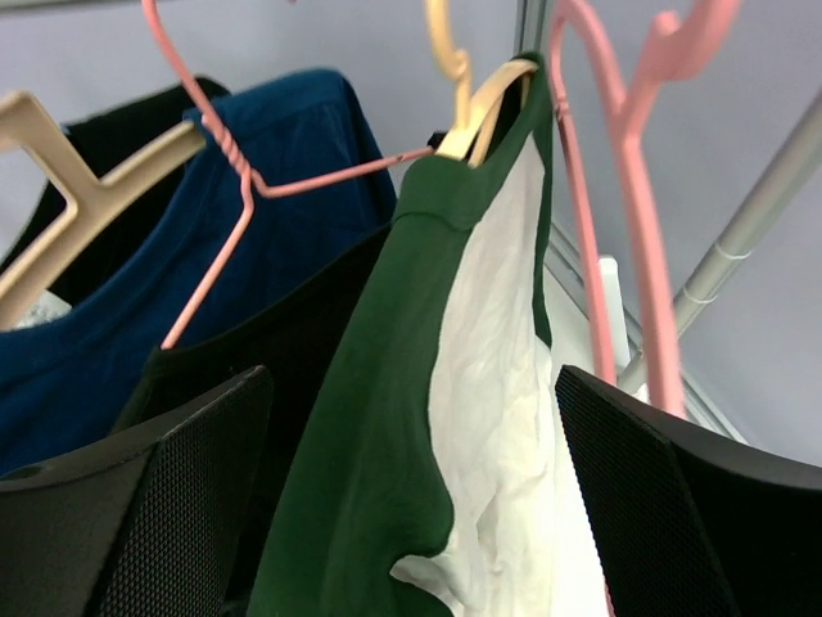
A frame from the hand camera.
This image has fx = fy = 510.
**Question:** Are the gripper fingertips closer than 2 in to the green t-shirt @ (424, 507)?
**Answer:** no

